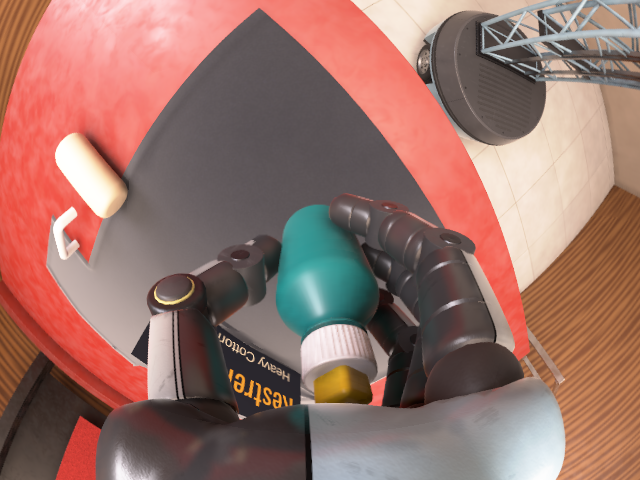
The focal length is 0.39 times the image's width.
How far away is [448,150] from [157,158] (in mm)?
440

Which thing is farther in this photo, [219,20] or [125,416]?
[219,20]

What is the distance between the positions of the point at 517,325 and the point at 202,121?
0.90m

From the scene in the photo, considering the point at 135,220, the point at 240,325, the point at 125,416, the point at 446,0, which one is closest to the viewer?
the point at 125,416

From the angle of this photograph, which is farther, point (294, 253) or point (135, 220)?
point (135, 220)

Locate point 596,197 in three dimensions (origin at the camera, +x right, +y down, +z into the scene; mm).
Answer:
(2469, -379, 1169)

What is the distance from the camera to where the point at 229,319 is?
452 millimetres

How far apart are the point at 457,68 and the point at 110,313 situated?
128.8 centimetres

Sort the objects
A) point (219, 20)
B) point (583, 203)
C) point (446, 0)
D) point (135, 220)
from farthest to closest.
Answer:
point (583, 203), point (446, 0), point (135, 220), point (219, 20)

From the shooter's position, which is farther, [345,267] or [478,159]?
[478,159]

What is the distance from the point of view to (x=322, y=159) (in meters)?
0.32

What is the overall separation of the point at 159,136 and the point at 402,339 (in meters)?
0.39

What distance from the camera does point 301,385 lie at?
0.55 m

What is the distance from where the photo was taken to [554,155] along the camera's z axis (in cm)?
103.0

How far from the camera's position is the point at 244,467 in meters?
0.02

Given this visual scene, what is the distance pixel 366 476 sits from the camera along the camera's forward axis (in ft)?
0.06

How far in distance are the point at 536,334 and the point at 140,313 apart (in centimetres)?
222.9

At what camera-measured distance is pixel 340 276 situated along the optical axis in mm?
103

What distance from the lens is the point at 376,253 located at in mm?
147

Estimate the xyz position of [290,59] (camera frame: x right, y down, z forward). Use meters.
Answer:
(-0.038, -0.232, 0.257)

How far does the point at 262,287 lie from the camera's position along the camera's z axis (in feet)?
0.43

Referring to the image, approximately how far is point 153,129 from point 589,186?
2636mm

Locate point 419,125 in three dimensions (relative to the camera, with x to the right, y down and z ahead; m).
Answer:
(0.141, -0.162, 0.305)
